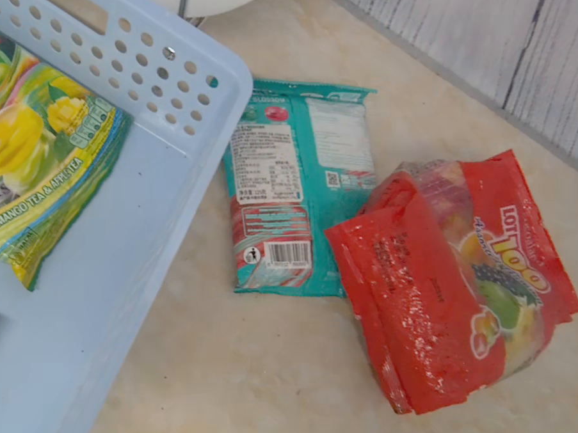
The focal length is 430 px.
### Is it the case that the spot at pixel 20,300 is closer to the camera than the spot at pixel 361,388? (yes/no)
yes

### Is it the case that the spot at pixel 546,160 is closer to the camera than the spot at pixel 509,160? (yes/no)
no

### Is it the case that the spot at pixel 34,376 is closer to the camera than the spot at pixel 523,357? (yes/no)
yes

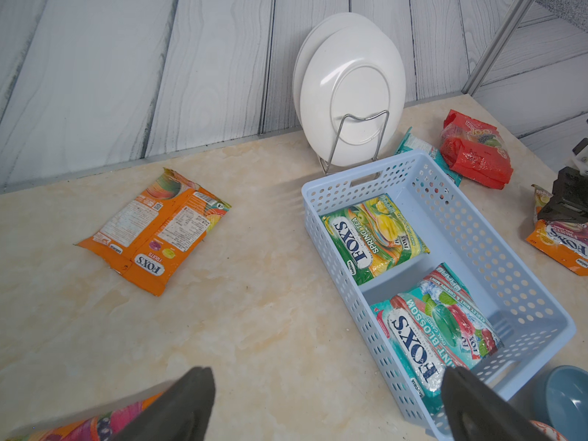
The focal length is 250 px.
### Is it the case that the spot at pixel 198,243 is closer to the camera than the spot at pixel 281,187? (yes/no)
yes

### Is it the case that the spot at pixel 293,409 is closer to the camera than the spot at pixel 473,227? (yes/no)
yes

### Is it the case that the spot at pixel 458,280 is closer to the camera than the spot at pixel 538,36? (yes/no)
yes

